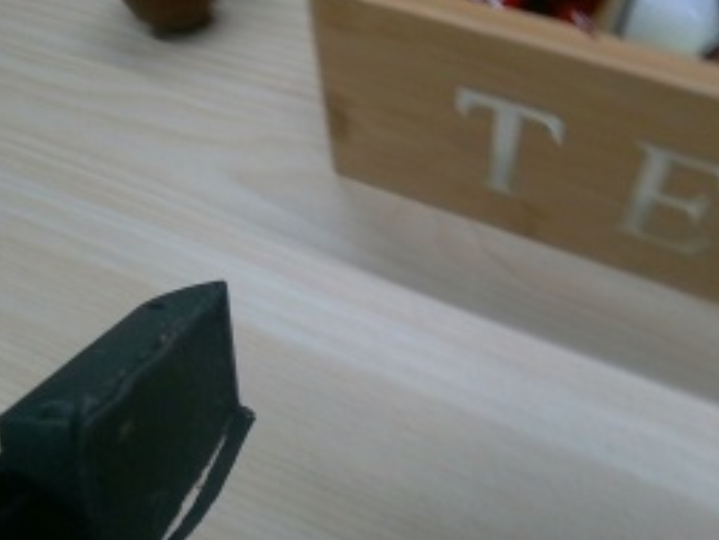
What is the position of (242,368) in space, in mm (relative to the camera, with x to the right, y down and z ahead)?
(-34, 29, 191)

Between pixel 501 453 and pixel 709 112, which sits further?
pixel 501 453

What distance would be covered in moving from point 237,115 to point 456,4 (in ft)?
0.400

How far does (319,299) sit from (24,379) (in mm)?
88

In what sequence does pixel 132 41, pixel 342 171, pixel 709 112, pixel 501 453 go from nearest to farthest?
pixel 709 112, pixel 501 453, pixel 342 171, pixel 132 41

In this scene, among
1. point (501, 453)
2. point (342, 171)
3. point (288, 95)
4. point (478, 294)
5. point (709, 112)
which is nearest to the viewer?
point (709, 112)

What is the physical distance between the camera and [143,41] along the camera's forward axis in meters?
0.295

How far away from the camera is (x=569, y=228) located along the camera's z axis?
0.196 meters

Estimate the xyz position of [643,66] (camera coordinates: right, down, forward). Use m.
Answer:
(0.070, -0.051, 0.144)

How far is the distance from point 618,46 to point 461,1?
0.044m

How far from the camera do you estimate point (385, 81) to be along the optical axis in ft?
0.620

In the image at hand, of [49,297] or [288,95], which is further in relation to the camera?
[288,95]

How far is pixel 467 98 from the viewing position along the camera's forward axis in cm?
17.7

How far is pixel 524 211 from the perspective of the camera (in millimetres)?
200

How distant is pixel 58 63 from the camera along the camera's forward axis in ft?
0.948

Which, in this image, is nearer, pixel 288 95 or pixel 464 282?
pixel 464 282

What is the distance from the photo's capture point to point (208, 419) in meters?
0.086

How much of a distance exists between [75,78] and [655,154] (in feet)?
0.788

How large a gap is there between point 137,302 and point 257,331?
4.0cm

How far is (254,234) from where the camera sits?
0.221 metres

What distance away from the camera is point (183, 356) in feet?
0.260

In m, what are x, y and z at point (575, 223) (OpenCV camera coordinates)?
(0.070, -0.015, 0.193)

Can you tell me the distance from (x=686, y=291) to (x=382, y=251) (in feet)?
0.335
